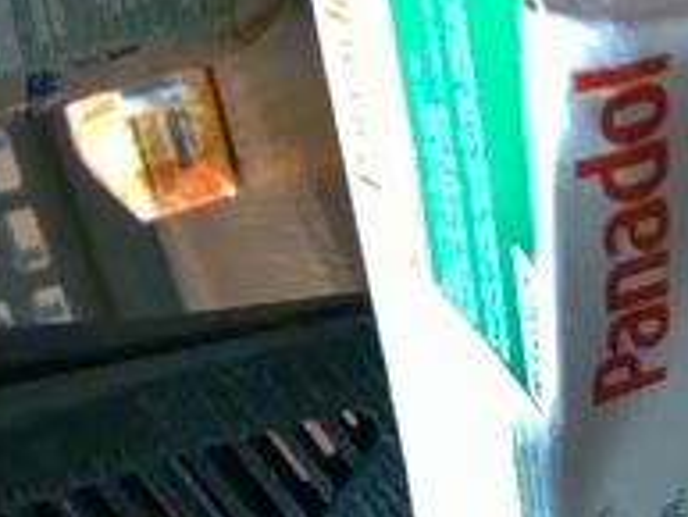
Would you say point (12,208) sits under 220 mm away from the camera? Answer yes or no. no
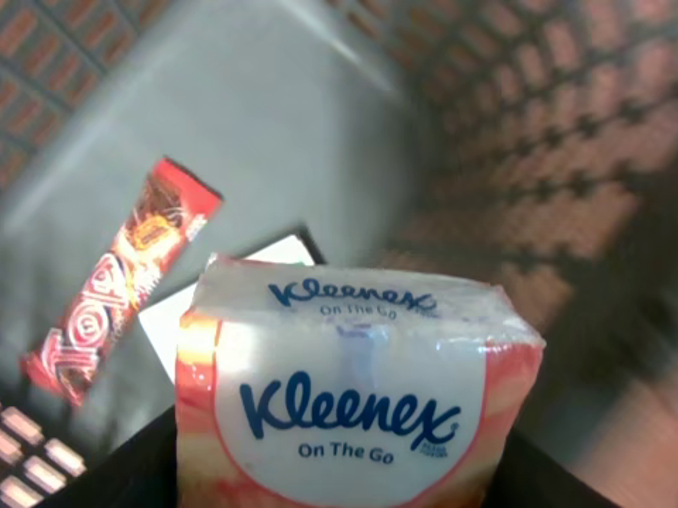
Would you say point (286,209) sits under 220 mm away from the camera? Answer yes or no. no
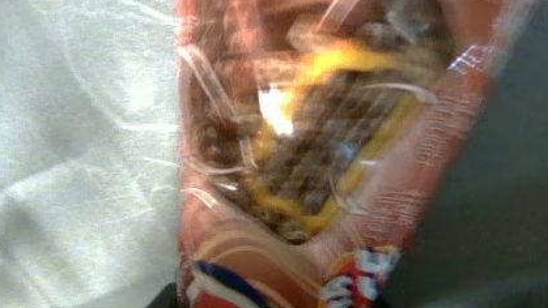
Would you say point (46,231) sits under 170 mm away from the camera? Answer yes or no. yes
